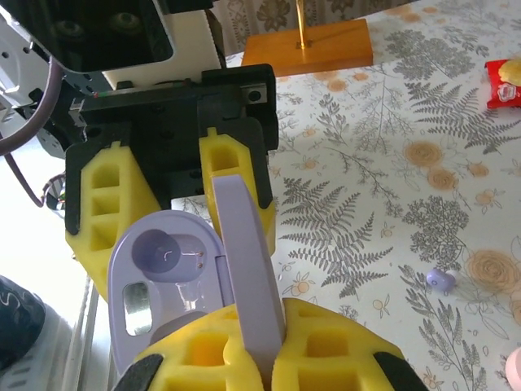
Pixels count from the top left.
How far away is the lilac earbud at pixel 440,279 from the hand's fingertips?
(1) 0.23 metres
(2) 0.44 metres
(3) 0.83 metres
(1)

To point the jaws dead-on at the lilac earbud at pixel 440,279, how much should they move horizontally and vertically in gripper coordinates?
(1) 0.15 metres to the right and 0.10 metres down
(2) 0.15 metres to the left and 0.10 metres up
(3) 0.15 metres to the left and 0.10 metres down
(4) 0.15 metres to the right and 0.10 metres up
(1)

